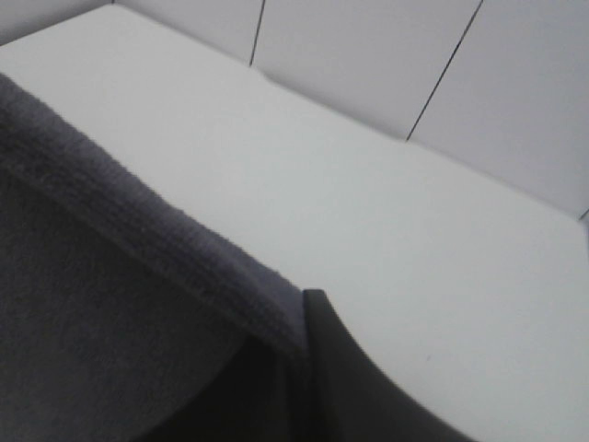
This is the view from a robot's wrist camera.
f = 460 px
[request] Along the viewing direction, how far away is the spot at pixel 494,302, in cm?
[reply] approximately 67.1 centimetres
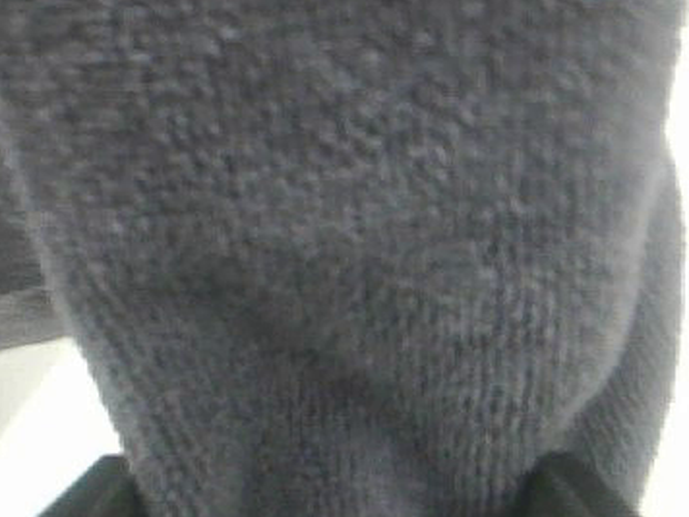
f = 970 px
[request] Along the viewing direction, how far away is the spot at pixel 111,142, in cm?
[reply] approximately 8.9 centimetres
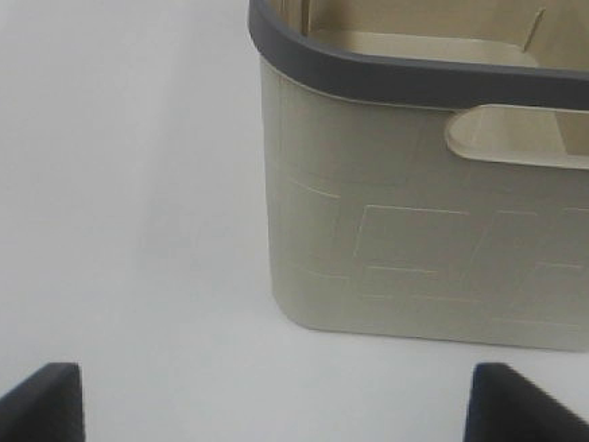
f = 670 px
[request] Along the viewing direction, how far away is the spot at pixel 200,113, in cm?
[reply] approximately 52.4 centimetres
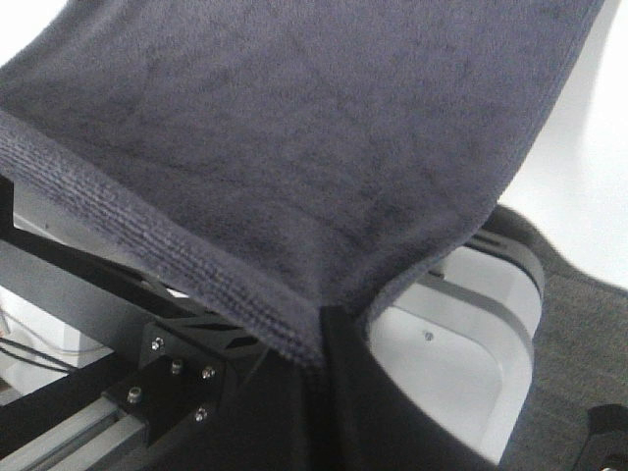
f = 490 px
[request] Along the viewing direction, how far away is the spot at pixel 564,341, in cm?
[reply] approximately 101.3 centimetres
